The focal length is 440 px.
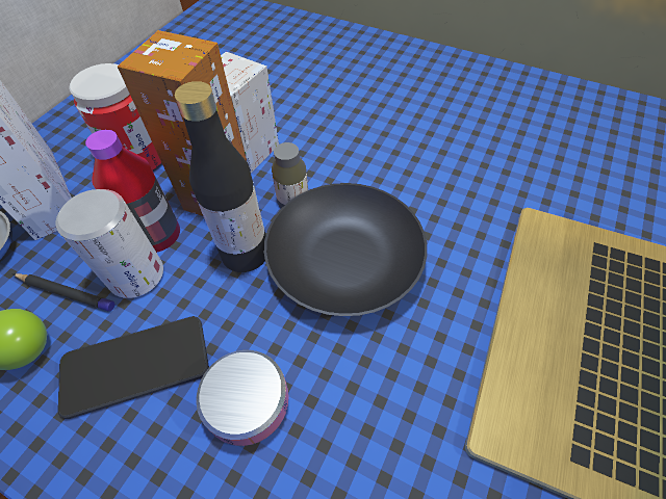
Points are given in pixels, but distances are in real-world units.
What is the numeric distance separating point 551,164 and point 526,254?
181 mm

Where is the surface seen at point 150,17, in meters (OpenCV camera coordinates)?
(-0.411, -0.524, 0.988)

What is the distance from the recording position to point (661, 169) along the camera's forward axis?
24.18 inches

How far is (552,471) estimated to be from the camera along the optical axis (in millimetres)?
390

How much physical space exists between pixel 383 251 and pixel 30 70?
74.3 cm

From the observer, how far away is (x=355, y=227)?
56.2 centimetres

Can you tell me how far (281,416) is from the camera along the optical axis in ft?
1.366

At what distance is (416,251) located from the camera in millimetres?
512

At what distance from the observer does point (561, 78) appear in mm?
740

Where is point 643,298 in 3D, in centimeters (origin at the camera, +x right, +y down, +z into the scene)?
(34.7, 5.5, 48.6)

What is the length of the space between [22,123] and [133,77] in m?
0.236

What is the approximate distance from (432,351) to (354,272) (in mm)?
127

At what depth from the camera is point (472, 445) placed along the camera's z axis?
1.323 ft

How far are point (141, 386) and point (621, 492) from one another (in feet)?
1.499

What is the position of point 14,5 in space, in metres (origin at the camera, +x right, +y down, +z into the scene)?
(-0.536, -0.410, 0.737)

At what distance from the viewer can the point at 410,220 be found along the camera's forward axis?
1.746ft

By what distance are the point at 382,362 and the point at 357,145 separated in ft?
1.107

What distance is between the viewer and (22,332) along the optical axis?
17.26 inches
